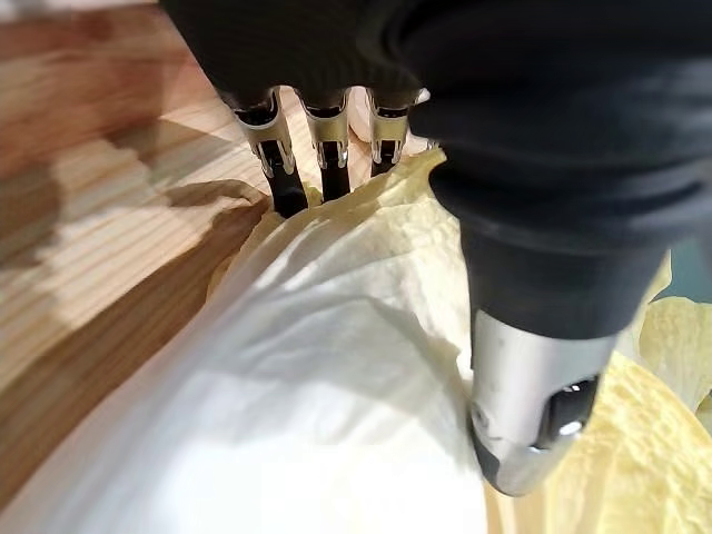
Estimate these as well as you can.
From the camera's point of view, is the surface at 565,289 or the surface at 381,417 farther away?

The surface at 381,417.

Tell me how far it is between the surface at 307,73 and the surface at 501,268. Use centimetres. Round it.

6 cm.

In this photo, does the surface at 501,268 lie less than 16 cm from the point the shot was taken from? Yes or no?

Yes.

Let me know the depth of the surface at 525,399. Use centimetres. Round it.

8 cm.

Estimate how far the surface at 19,56 lies from the surface at 381,417 in the physical scene. Use centimetres. Round it.

17 cm.

what is distance of the surface at 19,56 to the camera
Use centimetres. Round it.

11 cm.

depth of the surface at 193,452
Use centimetres. Round it.

9 cm.

